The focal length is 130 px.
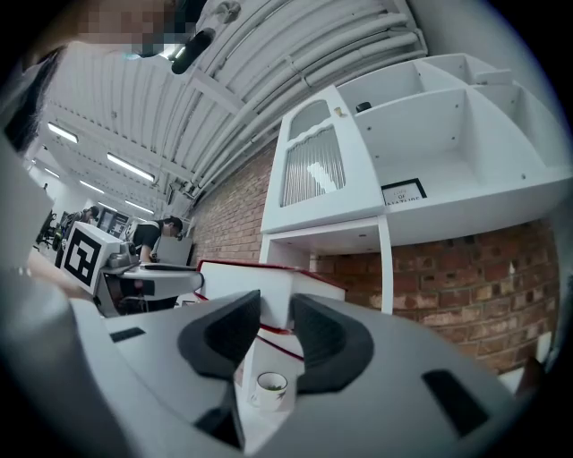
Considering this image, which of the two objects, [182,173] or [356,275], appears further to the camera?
[182,173]

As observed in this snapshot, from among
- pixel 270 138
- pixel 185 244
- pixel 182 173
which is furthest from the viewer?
pixel 182 173

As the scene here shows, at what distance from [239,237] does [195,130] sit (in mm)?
1855

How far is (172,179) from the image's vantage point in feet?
8.627

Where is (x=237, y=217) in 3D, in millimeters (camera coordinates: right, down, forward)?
(-408, -100, 1215)

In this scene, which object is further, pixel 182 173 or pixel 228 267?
pixel 182 173

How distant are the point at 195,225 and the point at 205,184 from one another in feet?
2.669

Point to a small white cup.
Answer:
[268, 386]

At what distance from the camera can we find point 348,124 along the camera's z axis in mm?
277

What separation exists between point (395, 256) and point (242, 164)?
6.296ft

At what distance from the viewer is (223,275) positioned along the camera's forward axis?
13.6cm

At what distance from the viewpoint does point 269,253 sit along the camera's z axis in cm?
35.0

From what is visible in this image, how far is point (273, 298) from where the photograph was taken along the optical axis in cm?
10.2

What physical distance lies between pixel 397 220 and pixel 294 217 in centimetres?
20.7

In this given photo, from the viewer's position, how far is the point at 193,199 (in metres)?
2.711

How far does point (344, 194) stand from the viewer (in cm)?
23.3

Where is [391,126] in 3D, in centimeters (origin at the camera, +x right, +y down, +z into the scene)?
(33.1, -30.8, 28.1)

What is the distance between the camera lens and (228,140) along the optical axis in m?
1.585
